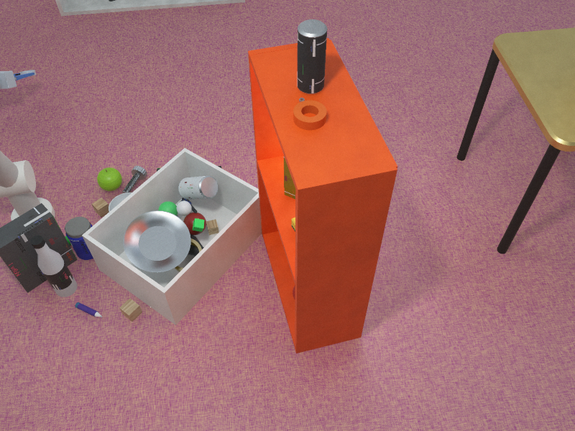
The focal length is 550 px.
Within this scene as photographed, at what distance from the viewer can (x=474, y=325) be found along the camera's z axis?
4.848ft

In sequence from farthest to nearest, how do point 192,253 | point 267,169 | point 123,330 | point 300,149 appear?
1. point 192,253
2. point 123,330
3. point 267,169
4. point 300,149

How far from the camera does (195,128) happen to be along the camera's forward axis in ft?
6.435

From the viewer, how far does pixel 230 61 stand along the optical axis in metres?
2.199

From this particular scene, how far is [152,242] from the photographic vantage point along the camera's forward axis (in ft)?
4.949

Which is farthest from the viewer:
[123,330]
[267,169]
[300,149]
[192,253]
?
[192,253]

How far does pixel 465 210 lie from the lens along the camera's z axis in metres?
1.722

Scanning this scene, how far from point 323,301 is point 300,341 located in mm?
186

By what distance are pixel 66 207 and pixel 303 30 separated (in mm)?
1096

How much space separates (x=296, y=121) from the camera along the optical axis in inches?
39.91

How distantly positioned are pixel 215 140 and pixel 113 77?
1.802 ft

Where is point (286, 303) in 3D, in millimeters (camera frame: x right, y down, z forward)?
(-3, 240, 1507)

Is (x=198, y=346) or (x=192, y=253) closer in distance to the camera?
(x=198, y=346)

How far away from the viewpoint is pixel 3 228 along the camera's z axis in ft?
4.685

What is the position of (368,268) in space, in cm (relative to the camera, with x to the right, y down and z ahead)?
(17.3, 11.3, 118.7)

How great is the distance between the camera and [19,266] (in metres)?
1.470

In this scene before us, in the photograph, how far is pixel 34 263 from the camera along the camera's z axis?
59.22 inches

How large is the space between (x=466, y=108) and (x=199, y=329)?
4.103ft

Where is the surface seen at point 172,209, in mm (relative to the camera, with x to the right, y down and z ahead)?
(-334, -18, 1602)

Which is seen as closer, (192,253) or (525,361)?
(525,361)

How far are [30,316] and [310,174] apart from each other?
0.989 metres

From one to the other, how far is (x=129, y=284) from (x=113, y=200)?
13.21 inches

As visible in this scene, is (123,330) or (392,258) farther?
(392,258)
